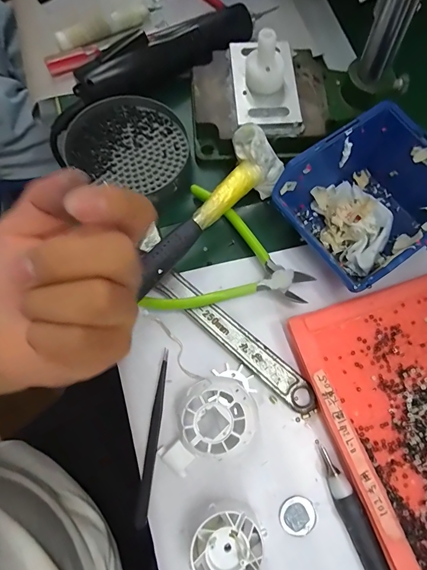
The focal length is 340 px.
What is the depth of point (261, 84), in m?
0.29
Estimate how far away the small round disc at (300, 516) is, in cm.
26.0
